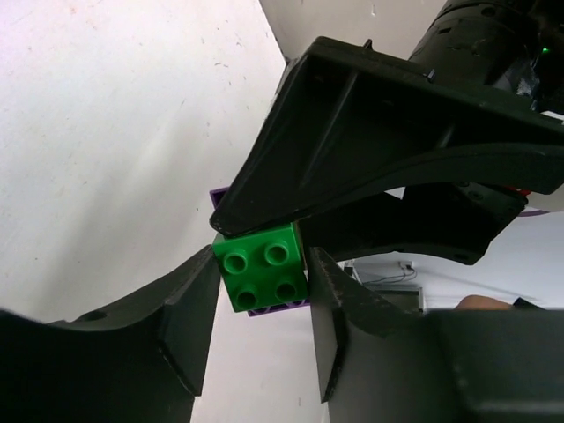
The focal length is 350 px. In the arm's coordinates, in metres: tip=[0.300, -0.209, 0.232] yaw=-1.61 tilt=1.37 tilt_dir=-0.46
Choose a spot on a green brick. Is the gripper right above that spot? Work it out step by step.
Green brick: pixel (261, 268)
Spot straight below the gripper: (262, 253)
Gap right in the picture ≈ -0.013 m
Gap up in the picture ≈ -0.008 m
Picture right, in the arm's axes = (cos(yaw), sin(yaw)) = (cos(-1.61), sin(-1.61)) = (-0.039, -0.999)
Picture up, in the arm's axes = (-sin(yaw), cos(yaw)) = (0.999, -0.039)
Move = gap right * picture right + gap up * picture up = -0.013 * (-0.039, -0.999) + (-0.008) * (0.999, -0.039) = (-0.007, 0.013) m
Goal = tip + move = (0.300, -0.209) + (-0.007, 0.013) = (0.293, -0.196) m
Length of the move = sqrt((-0.007)^2 + 0.013^2) = 0.015 m
Lined up (within 0.02 m)? 0.015 < 0.02, so yes
